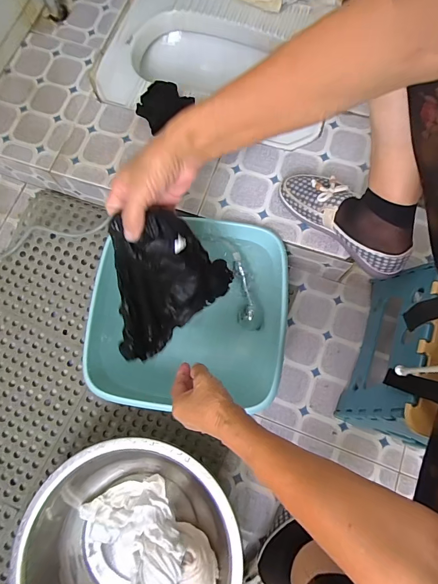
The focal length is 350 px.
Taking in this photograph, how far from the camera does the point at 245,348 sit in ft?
2.07

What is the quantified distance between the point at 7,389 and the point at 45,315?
0.497 feet

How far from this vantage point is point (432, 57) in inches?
10.82

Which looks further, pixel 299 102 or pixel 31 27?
pixel 31 27

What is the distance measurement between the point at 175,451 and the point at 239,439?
0.22m

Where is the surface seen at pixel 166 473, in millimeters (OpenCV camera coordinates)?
(-91, 318, 612)

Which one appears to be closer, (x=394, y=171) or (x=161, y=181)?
(x=161, y=181)

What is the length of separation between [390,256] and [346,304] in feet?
0.61

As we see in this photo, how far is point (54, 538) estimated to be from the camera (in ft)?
1.92

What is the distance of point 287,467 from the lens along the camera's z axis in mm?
327

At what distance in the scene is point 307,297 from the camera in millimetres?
701

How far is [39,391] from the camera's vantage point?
0.66m

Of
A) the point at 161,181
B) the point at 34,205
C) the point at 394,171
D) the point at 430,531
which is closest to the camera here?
the point at 430,531

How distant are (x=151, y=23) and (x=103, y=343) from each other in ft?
2.34

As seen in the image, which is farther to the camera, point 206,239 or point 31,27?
point 31,27

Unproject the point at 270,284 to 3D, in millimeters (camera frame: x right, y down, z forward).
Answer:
(94, -15, 643)

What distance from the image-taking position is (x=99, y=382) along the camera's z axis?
1.820 ft

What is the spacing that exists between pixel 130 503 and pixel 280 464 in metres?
0.34

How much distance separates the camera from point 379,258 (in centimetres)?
54.2

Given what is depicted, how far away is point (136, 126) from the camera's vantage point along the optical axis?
0.69m

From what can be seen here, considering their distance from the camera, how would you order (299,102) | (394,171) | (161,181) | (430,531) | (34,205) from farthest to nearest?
(34,205) → (394,171) → (161,181) → (299,102) → (430,531)

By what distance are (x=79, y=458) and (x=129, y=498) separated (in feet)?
0.35

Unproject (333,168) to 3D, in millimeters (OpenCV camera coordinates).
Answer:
(213, -230, 648)
